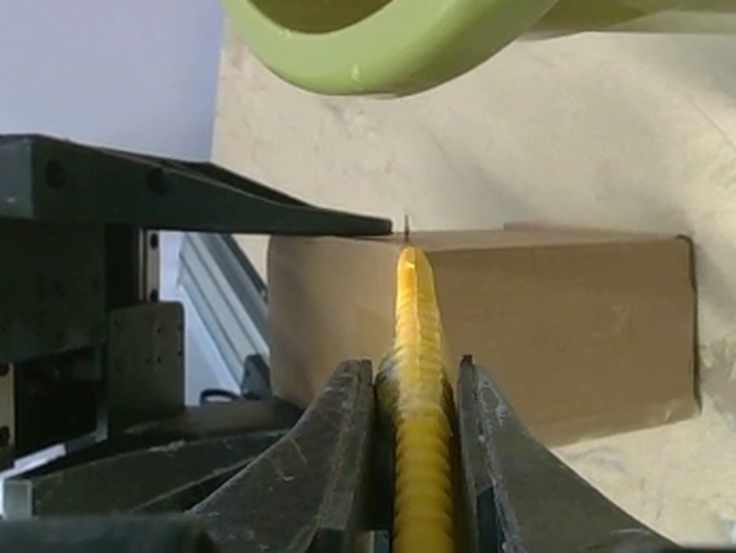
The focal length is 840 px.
Q1. Along the viewing direction, how far away is the yellow cutter seen at x=417, y=437?
A1. 11.1 centimeters

Q2. Can you tell how far point x=728, y=471 is from the camera?
A2. 26.7 centimeters

Q3. Estimate the camera's range to point x=220, y=249.
A3. 70.3 centimeters

Q4. Need depth of point x=549, y=90 from the camera.
A4. 33.0 centimeters

Q5. Quick one: depth of point x=118, y=479?
A5. 24.6 centimeters

Q6. What's the 3D distance point x=728, y=471 to the yellow cutter seen at x=417, y=437?
A6. 19.7 centimeters

